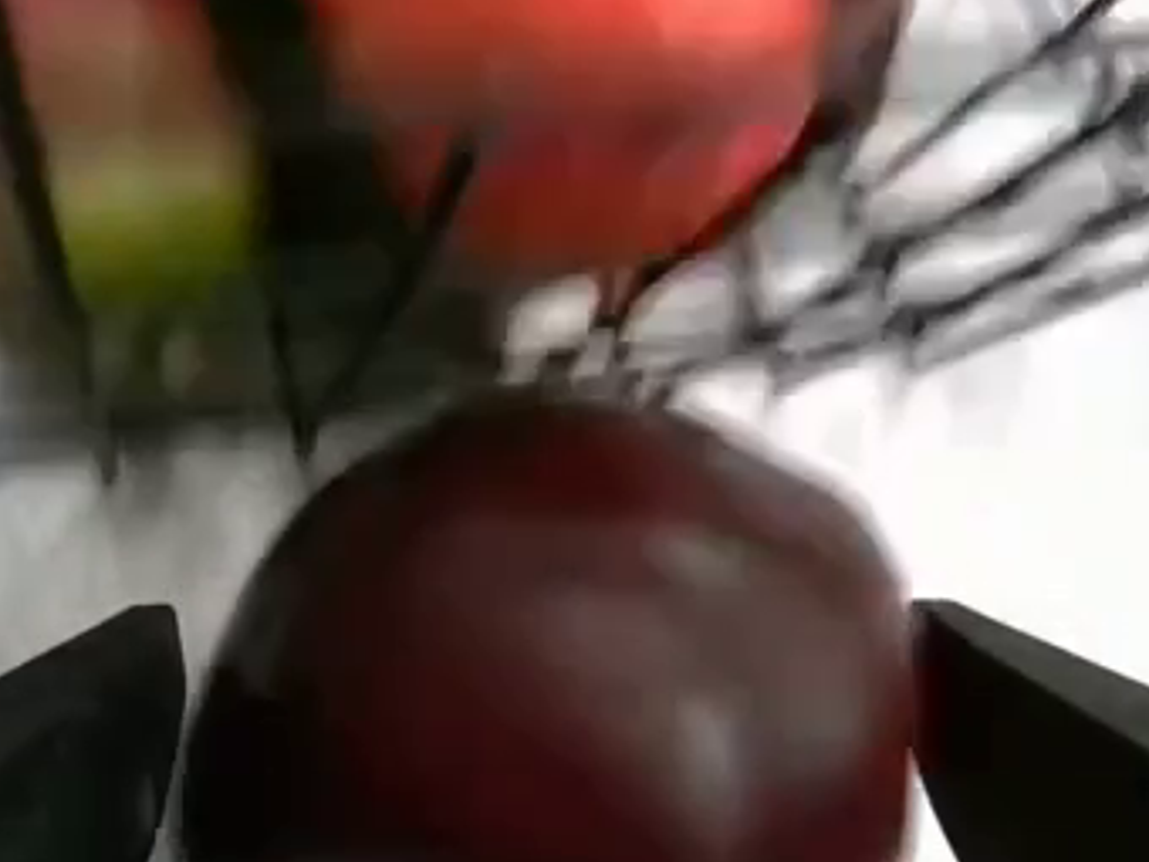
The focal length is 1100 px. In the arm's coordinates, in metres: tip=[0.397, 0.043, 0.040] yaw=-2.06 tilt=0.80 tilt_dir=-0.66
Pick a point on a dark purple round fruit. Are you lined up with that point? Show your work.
Dark purple round fruit: pixel (566, 731)
Where the gripper would land if it went straight down: (537, 655)
Error right in the image: about -0.004 m
Error up in the image: about -0.011 m
Image right, in the arm's axes = (cos(yaw), sin(yaw)) = (cos(-2.06), sin(-2.06)) = (-0.470, -0.883)
Image up, in the arm's axes = (-sin(yaw), cos(yaw)) = (0.883, -0.470)
Move = error right * image right + error up * image up = -0.004 * (-0.470, -0.883) + (-0.011) * (0.883, -0.470) = (-0.008, 0.009) m
Target = tip + move = (0.397, 0.043) + (-0.008, 0.009) = (0.389, 0.052) m
Distance to move = sqrt((-0.008)^2 + 0.009^2) = 0.012 m
Lined up (within 0.02 m)? 0.012 < 0.02, so yes
